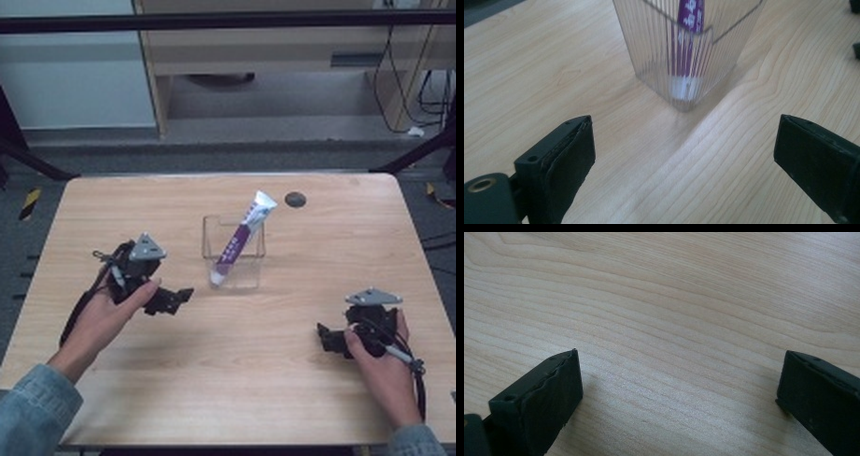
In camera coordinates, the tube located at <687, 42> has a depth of 0.134 meters.
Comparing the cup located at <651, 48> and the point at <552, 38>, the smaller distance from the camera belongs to the cup located at <651, 48>.
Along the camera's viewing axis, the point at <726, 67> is 0.214 meters out.
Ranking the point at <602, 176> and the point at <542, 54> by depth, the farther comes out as the point at <542, 54>.
